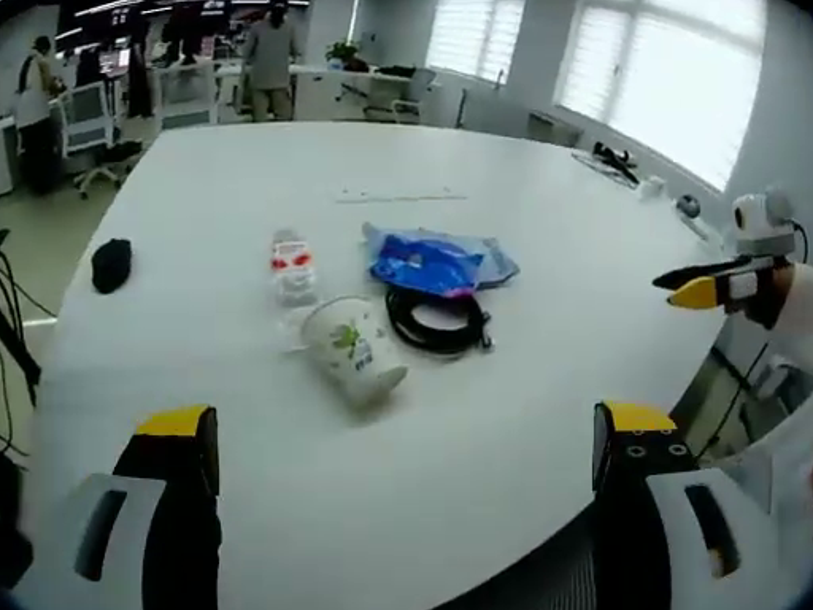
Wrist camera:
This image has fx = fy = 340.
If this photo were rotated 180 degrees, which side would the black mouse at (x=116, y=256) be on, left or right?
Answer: Right
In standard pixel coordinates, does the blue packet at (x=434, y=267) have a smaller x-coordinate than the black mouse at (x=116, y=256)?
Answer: No
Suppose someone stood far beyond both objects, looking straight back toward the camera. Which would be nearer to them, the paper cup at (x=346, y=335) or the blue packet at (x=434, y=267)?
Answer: The blue packet
